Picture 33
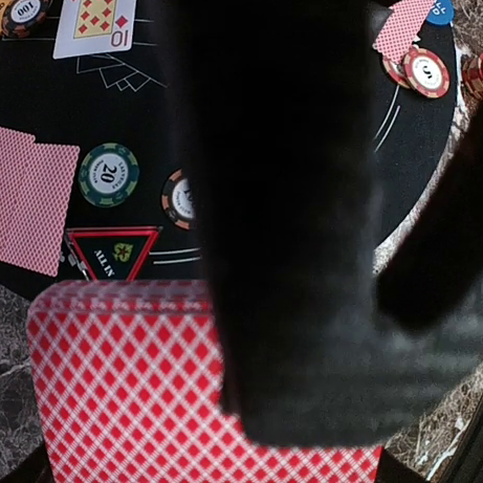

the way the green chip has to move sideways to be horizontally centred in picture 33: right.
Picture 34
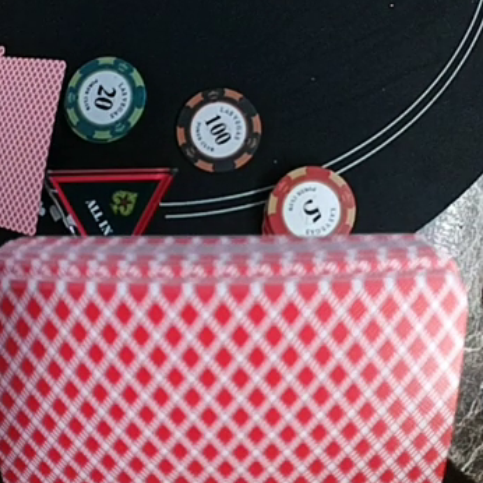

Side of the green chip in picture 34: left.
